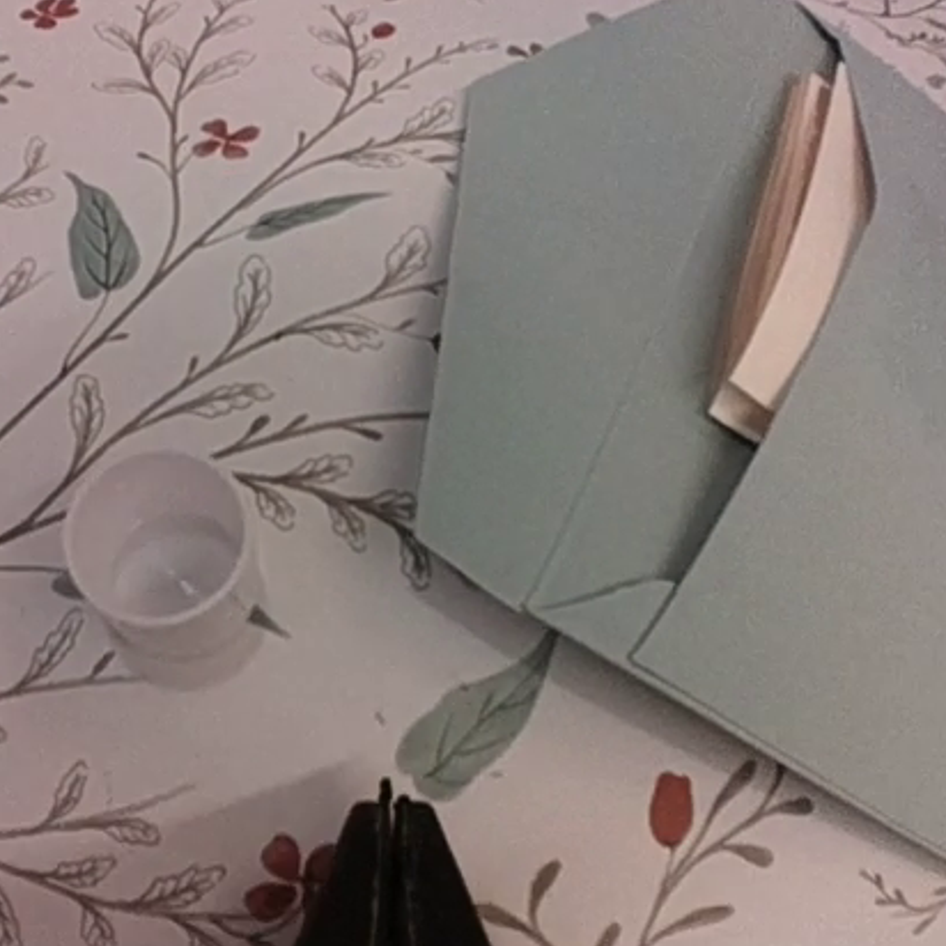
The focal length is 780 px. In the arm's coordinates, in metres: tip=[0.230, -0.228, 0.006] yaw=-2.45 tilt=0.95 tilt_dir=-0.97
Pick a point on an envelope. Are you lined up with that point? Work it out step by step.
Envelope: pixel (839, 588)
Where the gripper would land if it went straight down: (389, 830)
Offset right in the image ≈ 0.070 m
Offset up in the image ≈ 0.031 m
Image right, in the arm's axes = (cos(yaw), sin(yaw)) = (cos(-2.45), sin(-2.45)) = (-0.770, -0.638)
Image up, in the arm's axes = (-sin(yaw), cos(yaw)) = (0.638, -0.770)
Move = offset right × image right + offset up × image up = 0.070 × (-0.770, -0.638) + 0.031 × (0.638, -0.770) = (-0.034, -0.069) m
New position = tip + move = (0.230, -0.228) + (-0.034, -0.069) = (0.196, -0.297) m
Length of the move = √((-0.034)² + (-0.069)²) = 0.077 m
Lined up (within 0.02 m)? 0.077 ≥ 0.02, so no
